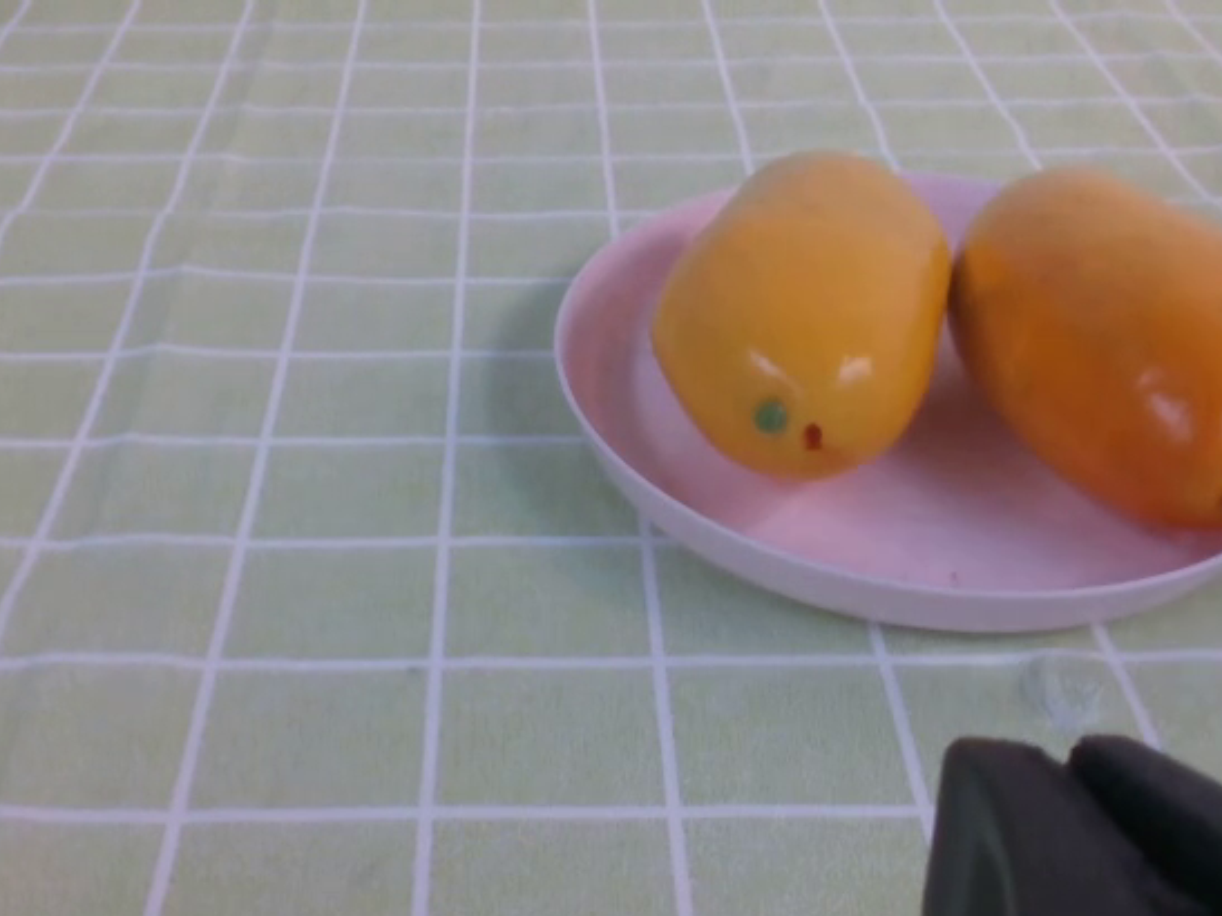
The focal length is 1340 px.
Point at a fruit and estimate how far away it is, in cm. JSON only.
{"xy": [796, 325], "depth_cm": 29.0}
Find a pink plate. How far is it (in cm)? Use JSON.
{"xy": [955, 535], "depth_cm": 32.0}
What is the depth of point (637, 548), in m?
0.321
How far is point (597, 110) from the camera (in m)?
0.502
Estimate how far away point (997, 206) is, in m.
0.343
